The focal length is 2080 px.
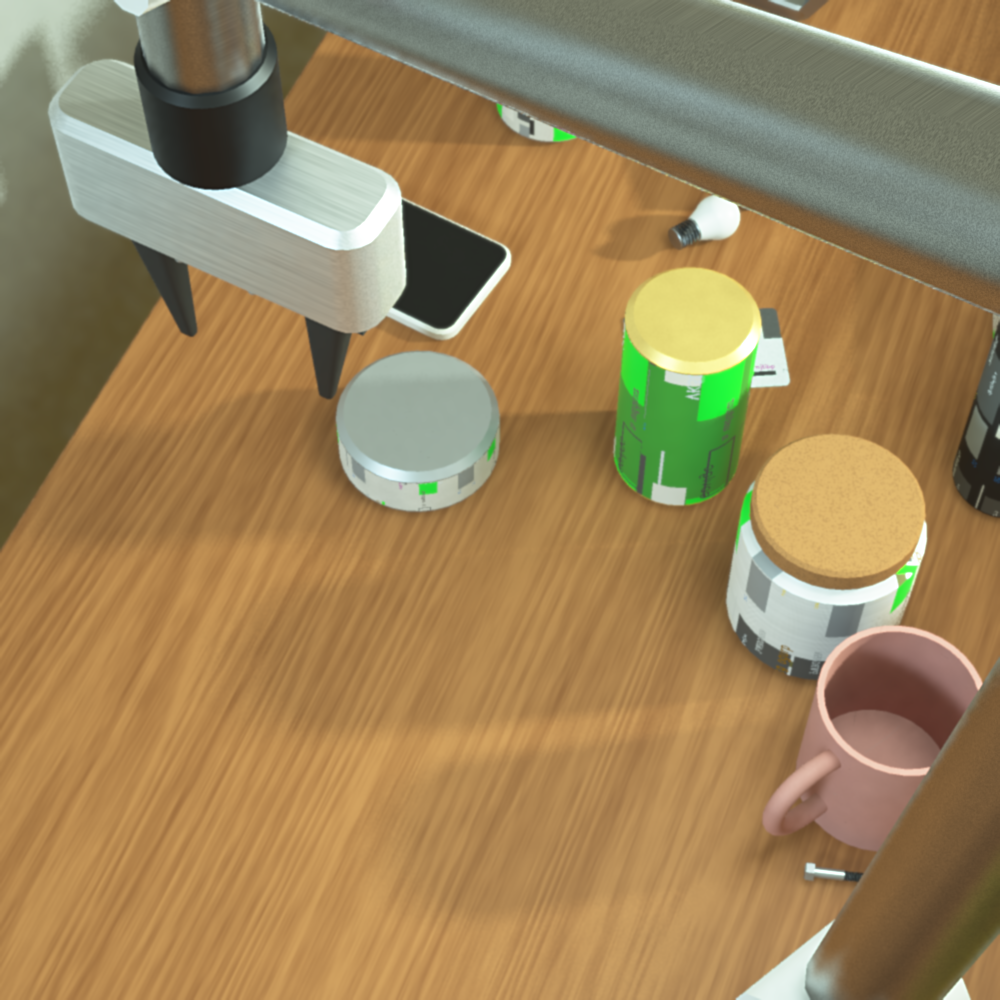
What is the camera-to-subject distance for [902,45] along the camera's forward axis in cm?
127.8

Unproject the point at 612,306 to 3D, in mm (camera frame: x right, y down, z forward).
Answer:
(63, -108, 1164)

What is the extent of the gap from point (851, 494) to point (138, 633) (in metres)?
0.361

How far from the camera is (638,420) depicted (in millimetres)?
1039

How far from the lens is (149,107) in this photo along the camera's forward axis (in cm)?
73.9

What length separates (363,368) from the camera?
110.0 cm

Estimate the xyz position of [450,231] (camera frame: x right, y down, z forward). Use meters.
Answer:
(-0.028, -0.153, 1.183)

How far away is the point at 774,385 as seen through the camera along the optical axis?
1132 mm

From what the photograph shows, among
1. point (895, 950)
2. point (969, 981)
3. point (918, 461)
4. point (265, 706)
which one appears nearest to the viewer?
point (895, 950)

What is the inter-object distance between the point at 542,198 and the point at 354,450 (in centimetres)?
22.8

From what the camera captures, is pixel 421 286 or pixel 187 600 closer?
pixel 187 600

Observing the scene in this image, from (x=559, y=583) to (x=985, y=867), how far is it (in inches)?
20.67

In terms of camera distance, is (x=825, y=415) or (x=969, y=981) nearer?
(x=969, y=981)

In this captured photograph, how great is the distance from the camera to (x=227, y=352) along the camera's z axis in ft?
3.757

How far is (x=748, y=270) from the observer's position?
117.8 centimetres

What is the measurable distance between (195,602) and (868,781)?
13.86 inches

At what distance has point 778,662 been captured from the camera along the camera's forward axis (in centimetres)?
102.2
